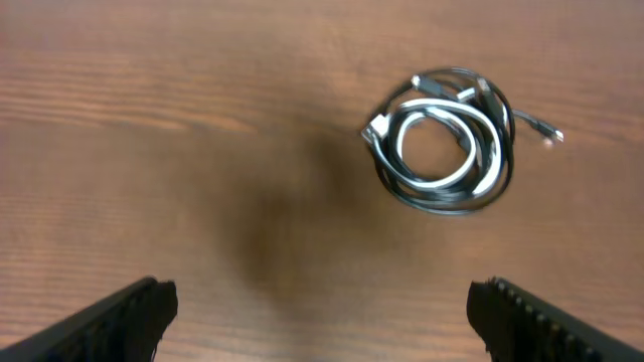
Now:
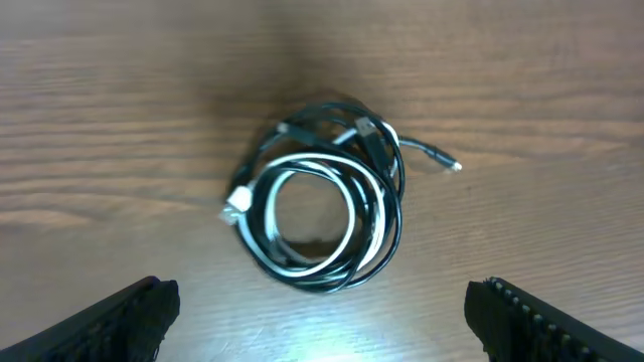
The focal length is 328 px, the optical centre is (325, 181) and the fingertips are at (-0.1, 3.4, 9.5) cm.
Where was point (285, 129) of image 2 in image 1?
[418, 79]
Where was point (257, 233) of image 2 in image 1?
[389, 153]
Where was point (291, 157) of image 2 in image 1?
[423, 101]
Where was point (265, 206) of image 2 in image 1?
[397, 137]
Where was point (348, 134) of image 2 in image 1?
[468, 92]
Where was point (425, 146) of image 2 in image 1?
[529, 116]
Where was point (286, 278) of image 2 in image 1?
[411, 188]
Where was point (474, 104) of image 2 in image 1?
[570, 94]
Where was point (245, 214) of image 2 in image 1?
[378, 140]
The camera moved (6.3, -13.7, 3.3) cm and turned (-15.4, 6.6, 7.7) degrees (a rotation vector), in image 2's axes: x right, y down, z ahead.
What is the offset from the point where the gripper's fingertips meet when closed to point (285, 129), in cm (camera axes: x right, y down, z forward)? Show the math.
In image 1: (418, 79)
Lens distortion: small
With the camera's turn undone = (418, 79) rotated by (15.4, -6.6, -7.7) degrees = (366, -36)
Parallax in y = -36 − 129 = -165 px
Pixels from centre = -36 − 181 = -217 px
Depth = (focal length × move down − pixels from centre × move ahead) ÷ parallax = (328 × (-13.7) − (-217) × 3.3) ÷ (-165) = (-4493.6 − (-716.1)) ÷ (-165) = -3777.5 ÷ (-165) = 22.9 cm
Right of the camera = (x − centre x) × depth ÷ focal length = (285 − 325) × 22.9 ÷ 328 = -2.8 cm
Down from the camera = (y − centre y) × depth ÷ focal length = (129 − 181) × 22.9 ÷ 328 = -3.6 cm
From the fingertips = (right, down, depth) − fingertips = (-2.8, -3.6, 22.9) − (-0.1, 3.4, 9.5) = (-2.7, -7.0, 13.4) cm
If I closed now, would that point be between the fingertips? no
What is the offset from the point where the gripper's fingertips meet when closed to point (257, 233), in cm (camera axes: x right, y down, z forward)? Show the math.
In image 1: (389, 153)
Lens distortion: small
With the camera's turn undone = (389, 153) rotated by (15.4, -6.6, -7.7) degrees = (343, 55)
Parallax in y = 55 − 233 = -178 px
Pixels from centre = 55 − 181 = -126 px
Depth = (focal length × move down − pixels from centre × move ahead) ÷ parallax = (328 × (-13.7) − (-126) × 3.3) ÷ (-178) = (-4493.6 − (-415.8)) ÷ (-178) = -4077.8 ÷ (-178) = 22.9 cm
Right of the camera = (x − centre x) × depth ÷ focal length = (257 − 325) × 22.9 ÷ 328 = -4.7 cm
Down from the camera = (y − centre y) × depth ÷ focal length = (233 − 181) × 22.9 ÷ 328 = 3.6 cm
From the fingertips = (right, down, depth) − fingertips = (-4.7, 3.6, 22.9) − (-0.1, 3.4, 9.5) = (-4.6, 0.2, 13.4) cm
If I closed now, would that point be between the fingertips? no
